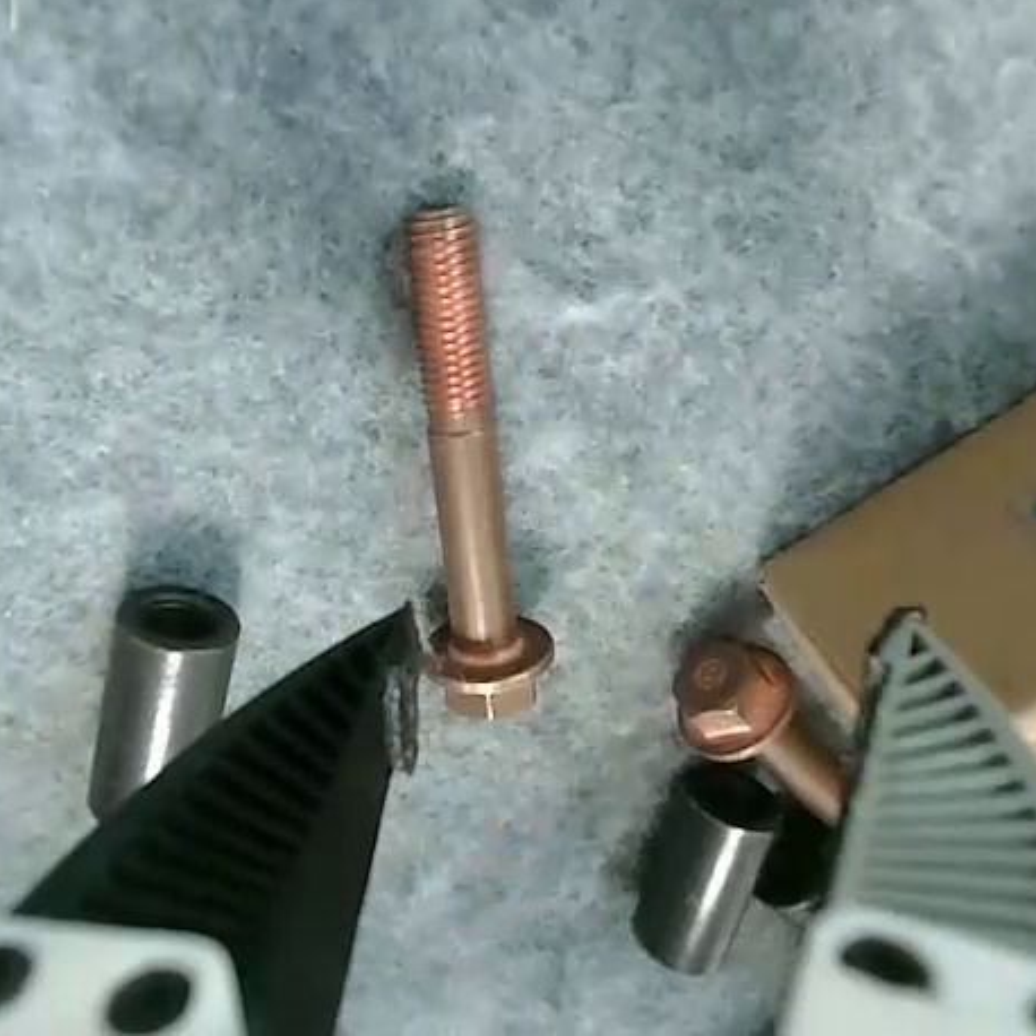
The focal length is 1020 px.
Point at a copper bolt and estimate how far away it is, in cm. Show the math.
Pixel: (496, 652)
Endpoints: (411, 218), (506, 713)
Size in pixels = √((506 - 411)² + (713 - 218)²) = 504 px
Actual size ≈ 7.5 cm
Distance from the camera = focal length × actual size / size in pixels = 1020 × 7.5 / 504 = 15.2 cm
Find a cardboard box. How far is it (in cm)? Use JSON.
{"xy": [1028, 537], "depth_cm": 14.2}
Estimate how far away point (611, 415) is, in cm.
15.6
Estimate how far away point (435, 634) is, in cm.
16.4
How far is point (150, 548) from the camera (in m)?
0.15
